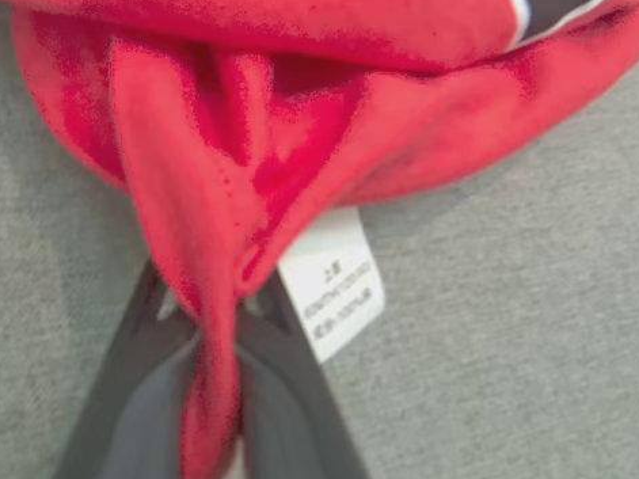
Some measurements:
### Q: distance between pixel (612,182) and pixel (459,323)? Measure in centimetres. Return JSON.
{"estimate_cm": 6.9}

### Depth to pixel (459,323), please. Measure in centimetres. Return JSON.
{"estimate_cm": 14.9}

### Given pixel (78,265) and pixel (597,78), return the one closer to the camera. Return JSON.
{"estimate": "pixel (78,265)"}

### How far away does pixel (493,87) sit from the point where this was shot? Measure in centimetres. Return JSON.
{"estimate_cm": 14.3}

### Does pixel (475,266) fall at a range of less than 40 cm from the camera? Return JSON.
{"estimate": true}

